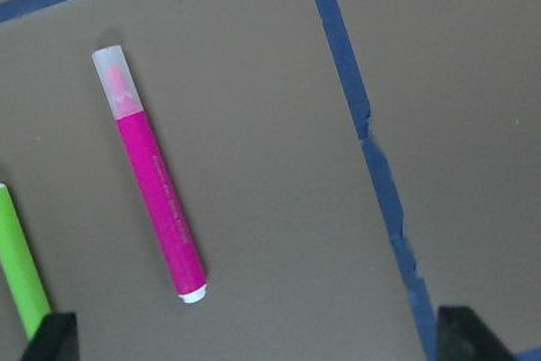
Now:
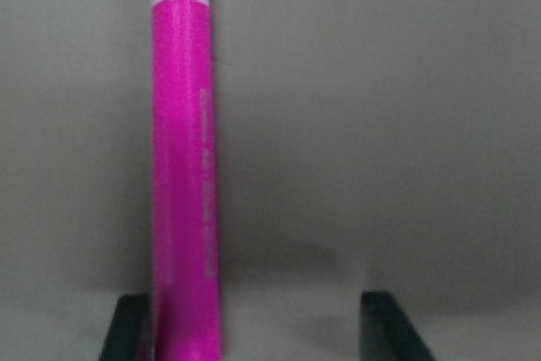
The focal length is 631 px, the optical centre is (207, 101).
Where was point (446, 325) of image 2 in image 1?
[310, 223]
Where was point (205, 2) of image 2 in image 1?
[141, 109]
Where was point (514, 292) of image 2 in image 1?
[338, 198]
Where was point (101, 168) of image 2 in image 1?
[123, 205]
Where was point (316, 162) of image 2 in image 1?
[224, 167]
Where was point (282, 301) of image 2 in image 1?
[231, 238]
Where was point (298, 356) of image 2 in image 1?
[247, 260]
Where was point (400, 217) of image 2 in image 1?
[273, 180]
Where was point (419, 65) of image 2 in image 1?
[259, 101]
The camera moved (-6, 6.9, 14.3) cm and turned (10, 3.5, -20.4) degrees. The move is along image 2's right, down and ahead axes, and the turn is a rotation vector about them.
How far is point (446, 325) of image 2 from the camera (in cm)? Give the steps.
Same point in image 1: (310, 223)
Lens distortion: small
With the camera's turn undone = (310, 223) rotated by (-10, -3.5, 20.4) degrees = (205, 363)
Shift in x = 205 - 446 = -241 px
Pixels from centre = 205 - 207 = -2 px
Depth = (focal length * move right - pixels from centre * move ahead) / shift = (631 * (-6) - (-2) * 14.3) / (-241) = (-3786 - (-28.6)) / (-241) = -3757.4 / (-241) = 15.6 cm
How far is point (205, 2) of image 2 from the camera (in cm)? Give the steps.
Same point in image 1: (141, 109)
Lens distortion: small
With the camera's turn undone = (141, 109) rotated by (-10, -3.5, 20.4) degrees = (83, 188)
Shift in y = 188 - 2 = 186 px
Pixels from centre = 188 - 101 = 87 px
Depth = (focal length * move down - pixels from centre * move ahead) / shift = (631 * 6.9 - 87 * 14.3) / 186 = (4353.9 - 1244.1) / 186 = 3109.8 / 186 = 16.7 cm
